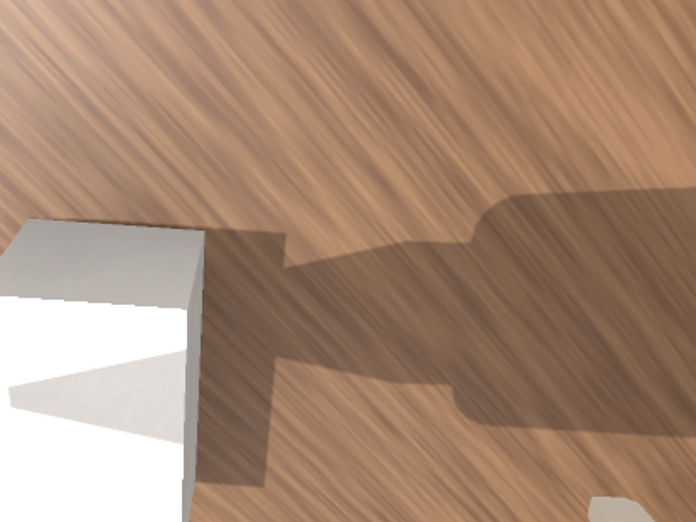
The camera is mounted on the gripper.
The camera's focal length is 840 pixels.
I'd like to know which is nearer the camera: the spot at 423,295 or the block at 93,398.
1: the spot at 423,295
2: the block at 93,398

2

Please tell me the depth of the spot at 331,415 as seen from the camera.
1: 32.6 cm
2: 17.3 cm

2

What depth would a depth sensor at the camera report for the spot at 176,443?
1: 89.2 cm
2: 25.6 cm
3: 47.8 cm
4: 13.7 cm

4

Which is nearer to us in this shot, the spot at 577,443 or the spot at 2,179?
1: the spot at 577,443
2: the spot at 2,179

2

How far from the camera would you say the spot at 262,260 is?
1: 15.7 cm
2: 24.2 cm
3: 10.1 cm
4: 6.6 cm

1

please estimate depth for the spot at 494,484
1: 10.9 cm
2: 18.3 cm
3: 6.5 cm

2

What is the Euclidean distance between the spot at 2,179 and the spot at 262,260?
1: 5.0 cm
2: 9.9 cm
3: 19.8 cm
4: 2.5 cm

1

